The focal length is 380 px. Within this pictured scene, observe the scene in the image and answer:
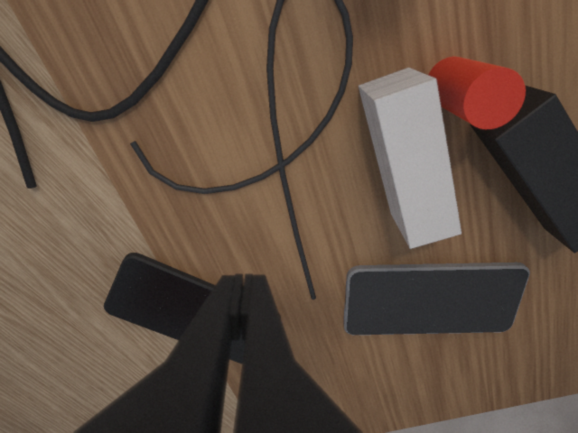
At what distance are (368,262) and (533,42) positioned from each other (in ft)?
0.630

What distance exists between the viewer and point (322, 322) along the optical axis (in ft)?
1.159

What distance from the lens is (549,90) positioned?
26.0 cm

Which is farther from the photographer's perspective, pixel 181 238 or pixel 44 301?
pixel 44 301

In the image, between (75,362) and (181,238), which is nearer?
(181,238)

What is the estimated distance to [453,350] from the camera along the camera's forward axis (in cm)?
37.2

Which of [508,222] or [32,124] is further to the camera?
[508,222]

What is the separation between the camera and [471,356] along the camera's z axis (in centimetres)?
37.6

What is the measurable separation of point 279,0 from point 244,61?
0.042 m

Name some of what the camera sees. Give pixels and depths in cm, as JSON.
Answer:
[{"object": "phone", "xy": [160, 298], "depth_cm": 32.8}, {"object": "cylinder", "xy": [479, 91], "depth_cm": 20.0}, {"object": "block", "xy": [413, 154], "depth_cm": 22.5}]

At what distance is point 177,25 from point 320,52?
0.091 meters

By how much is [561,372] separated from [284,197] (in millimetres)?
342

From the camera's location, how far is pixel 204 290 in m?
0.324

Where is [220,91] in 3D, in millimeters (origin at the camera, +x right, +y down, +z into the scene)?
(-46, -84, 258)

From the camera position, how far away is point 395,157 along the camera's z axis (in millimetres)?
226

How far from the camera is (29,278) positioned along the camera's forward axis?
0.327m

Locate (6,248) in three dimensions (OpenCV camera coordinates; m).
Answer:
(-0.231, 0.026, 0.313)

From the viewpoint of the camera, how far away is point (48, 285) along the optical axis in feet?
1.087
